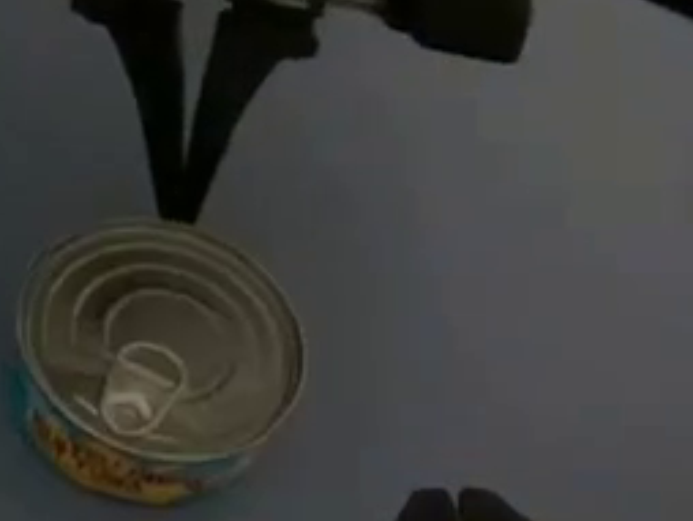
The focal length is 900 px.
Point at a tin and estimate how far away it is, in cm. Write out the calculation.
Position in the image: (156, 325)
Edges: (23, 362), (304, 362)
Size in pixels = 304 - 23 = 281 px
Real size: about 8.3 cm
Distance from the camera = focal length * real size / size in pixels = 900 * 8.3 / 281 = 26.6 cm
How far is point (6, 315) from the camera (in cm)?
27.9
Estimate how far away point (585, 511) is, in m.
0.337
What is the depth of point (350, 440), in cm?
30.9
